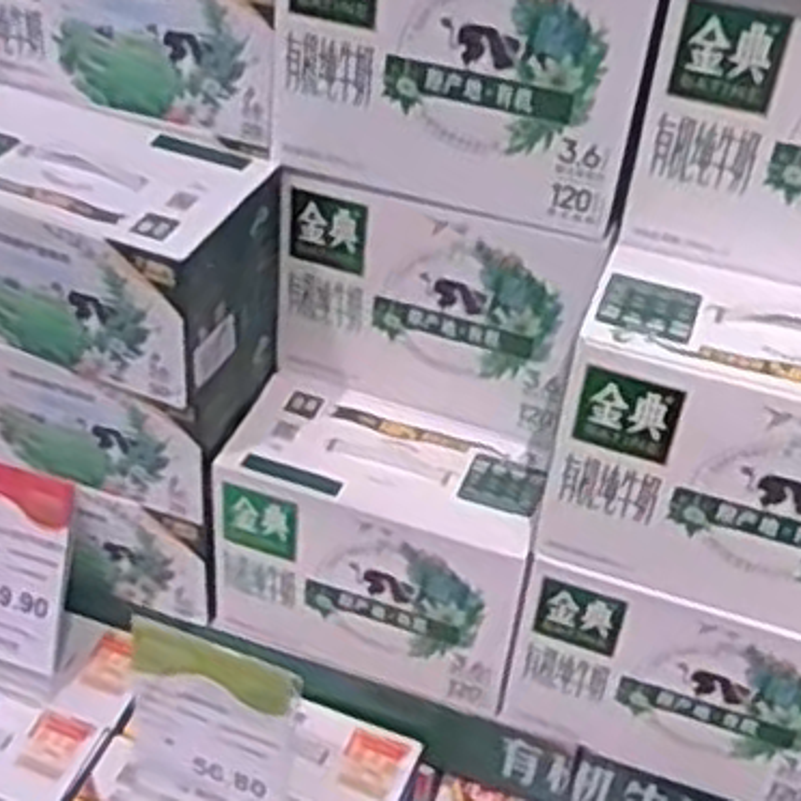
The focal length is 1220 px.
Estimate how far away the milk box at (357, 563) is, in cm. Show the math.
Edges: (212, 483), (525, 580)
Actual span ≈ 31.9 cm
Span in pixels = √((525 − 212)² + (580 − 483)²) = 328 px
Distance = focal length × actual span / span in pixels = 1220 × 31.9 / 328 = 118.7 cm
